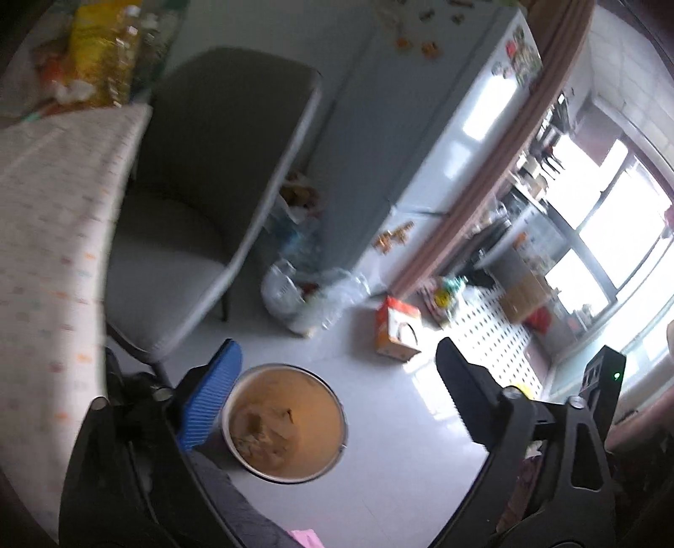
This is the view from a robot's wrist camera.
[INFO] the surface at (236, 143)/the surface at (406, 342) farther from lens: The surface at (406, 342).
[INFO] further back: the surface at (300, 321) or the round trash bin at pixel (287, 426): The surface at (300, 321).
[INFO] distance from camera to the surface at (162, 320): 0.40 m.
[INFO] further back: the surface at (238, 149) or the surface at (458, 156): The surface at (458, 156).
[INFO] the surface at (324, 357) distance from viewpoint: 1.01 m.
